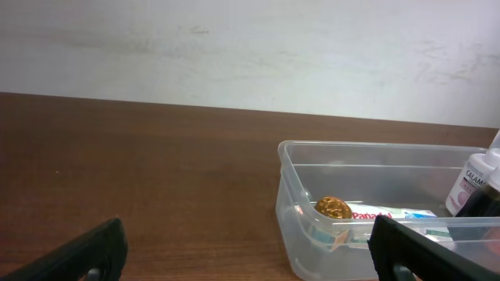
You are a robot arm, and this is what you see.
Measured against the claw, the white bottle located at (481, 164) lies right.
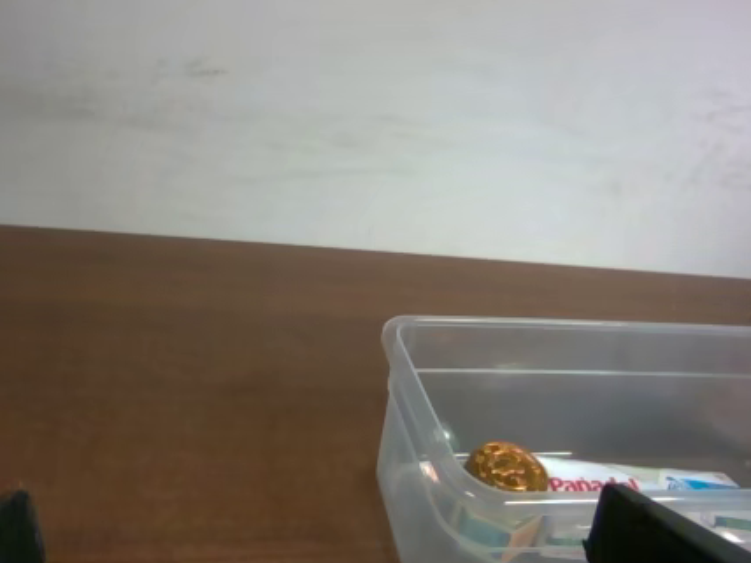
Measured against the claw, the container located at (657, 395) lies right.
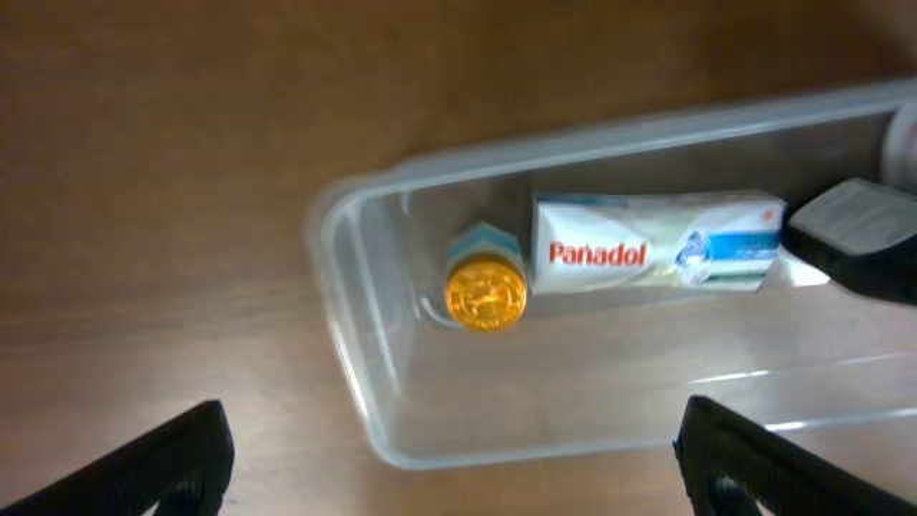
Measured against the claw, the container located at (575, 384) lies right.
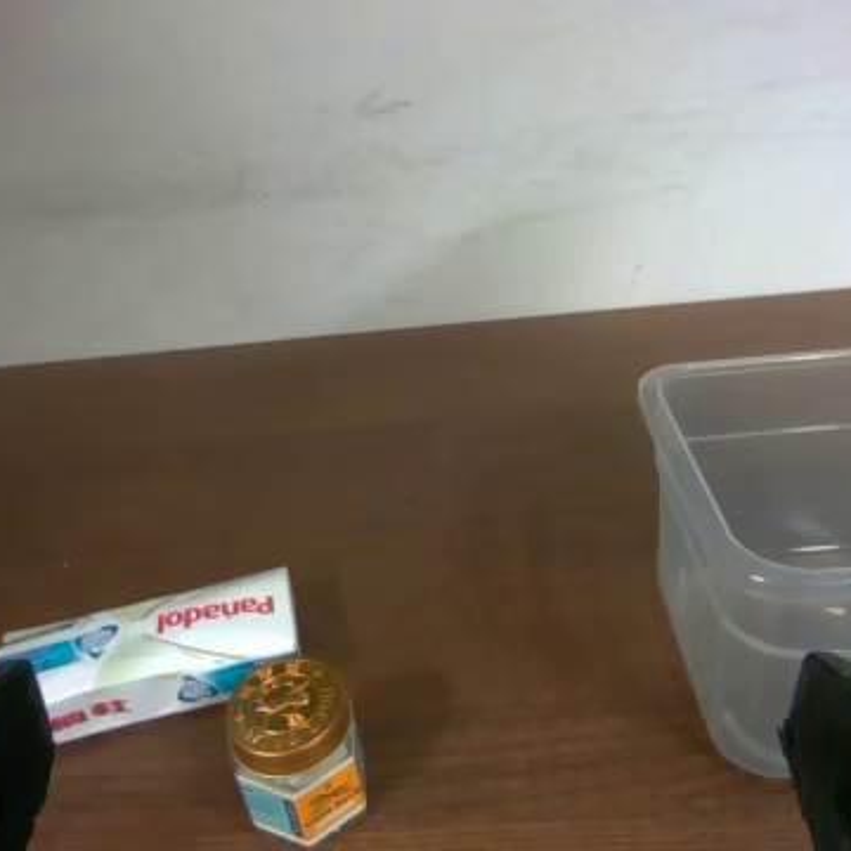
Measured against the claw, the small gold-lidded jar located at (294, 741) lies left.
